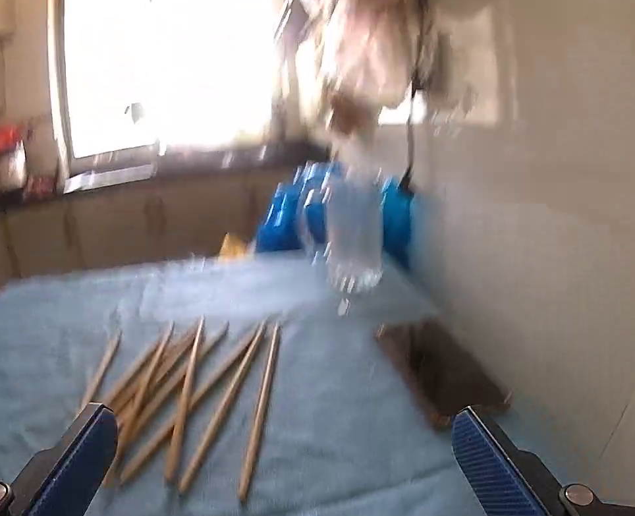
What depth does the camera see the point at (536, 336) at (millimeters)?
~449 mm
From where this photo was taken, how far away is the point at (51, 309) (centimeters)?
~51.3 cm
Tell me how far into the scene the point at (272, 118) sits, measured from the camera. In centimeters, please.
~197.2 cm
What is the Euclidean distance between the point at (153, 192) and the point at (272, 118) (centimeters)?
~77.4 cm
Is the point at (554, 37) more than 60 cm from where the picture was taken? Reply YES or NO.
NO
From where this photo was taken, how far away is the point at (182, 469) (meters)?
~0.259 m
